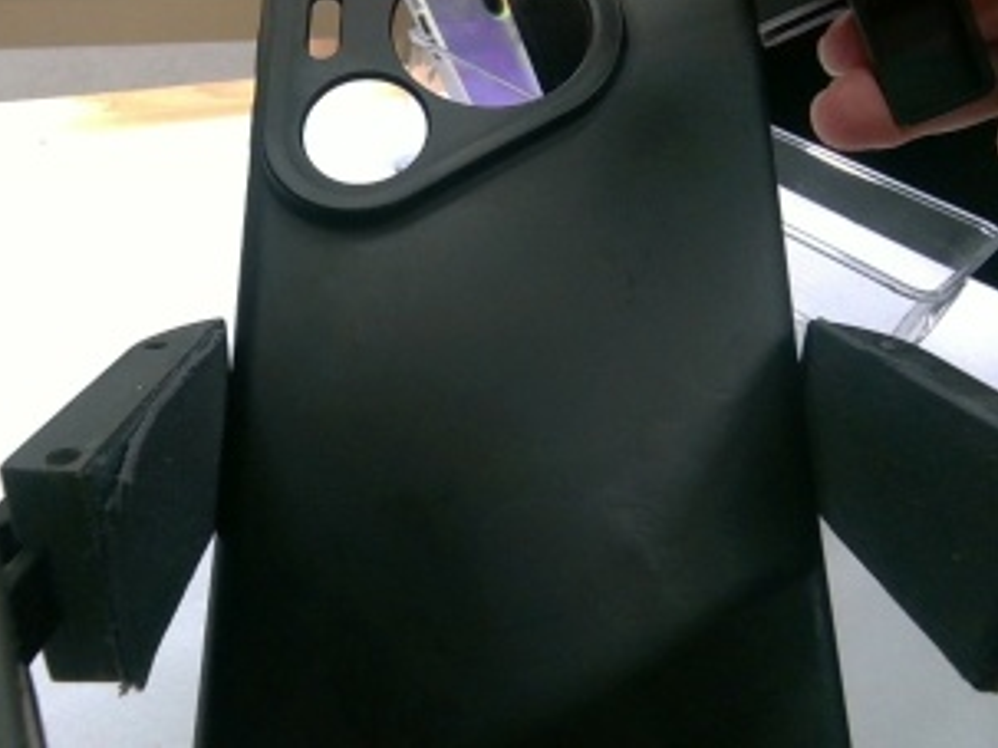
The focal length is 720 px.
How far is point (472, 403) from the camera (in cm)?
9.7
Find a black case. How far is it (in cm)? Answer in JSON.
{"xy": [518, 551], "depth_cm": 9.2}
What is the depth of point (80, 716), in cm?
15.6
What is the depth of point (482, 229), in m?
0.102
